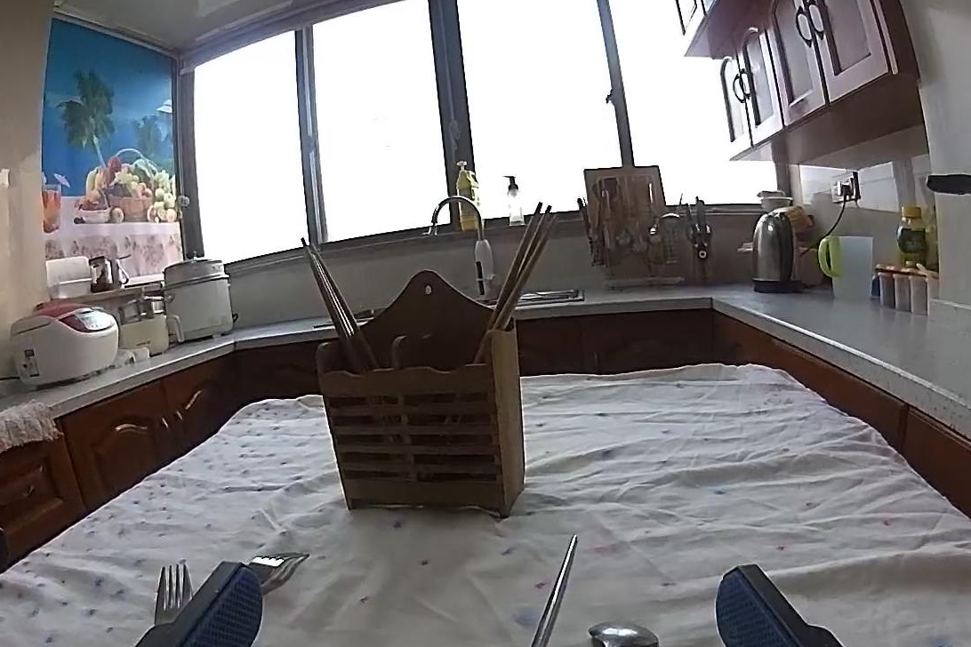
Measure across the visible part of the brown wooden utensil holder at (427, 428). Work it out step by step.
True size: about 19.1 cm
Edge pixels: (412, 279), (427, 507)
Size in the image = sqrt((427 - 412)^2 + (507 - 279)^2) = 228 px
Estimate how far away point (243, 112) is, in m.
2.135
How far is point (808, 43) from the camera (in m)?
0.904
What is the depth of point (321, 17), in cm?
193.5
